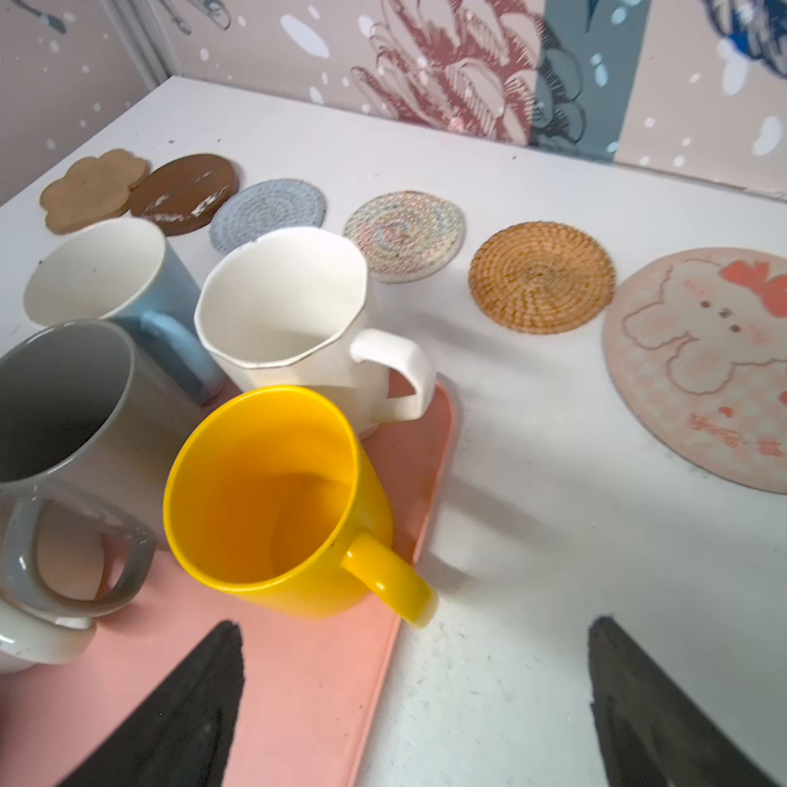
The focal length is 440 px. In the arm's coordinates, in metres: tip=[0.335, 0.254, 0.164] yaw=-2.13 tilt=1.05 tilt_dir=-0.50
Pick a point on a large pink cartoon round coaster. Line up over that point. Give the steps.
Large pink cartoon round coaster: at (760, 367)
Spot straight below the gripper: (443, 671)
Error right in the picture ≈ 0.209 m
Error up in the picture ≈ 0.153 m
Picture right, in the arm's axes = (cos(yaw), sin(yaw)) = (cos(-2.13), sin(-2.13)) = (-0.531, -0.848)
Picture up, in the arm's axes = (-sin(yaw), cos(yaw)) = (0.848, -0.531)
Move = error right * picture right + error up * picture up = 0.209 * (-0.531, -0.848) + 0.153 * (0.848, -0.531) = (0.019, -0.258) m
New position = tip + move = (0.335, 0.254) + (0.019, -0.258) = (0.354, -0.004) m
Length of the move = sqrt(0.019^2 + (-0.258)^2) = 0.259 m
Lined up before moving (within 0.02 m)? 0.259 >= 0.02, so no
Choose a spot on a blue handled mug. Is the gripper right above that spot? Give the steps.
Blue handled mug: at (117, 277)
Spot straight below the gripper: (443, 671)
Error right in the picture ≈ -0.201 m
Error up in the picture ≈ 0.207 m
Picture right, in the arm's axes = (cos(yaw), sin(yaw)) = (cos(-2.13), sin(-2.13)) = (-0.531, -0.848)
Picture up, in the arm's axes = (-sin(yaw), cos(yaw)) = (0.848, -0.531)
Move = error right * picture right + error up * picture up = -0.201 * (-0.531, -0.848) + 0.207 * (0.848, -0.531) = (0.282, 0.061) m
New position = tip + move = (0.335, 0.254) + (0.282, 0.061) = (0.617, 0.315) m
Length of the move = sqrt(0.282^2 + 0.061^2) = 0.289 m
Lined up (within 0.02 m)? 0.289 >= 0.02, so no
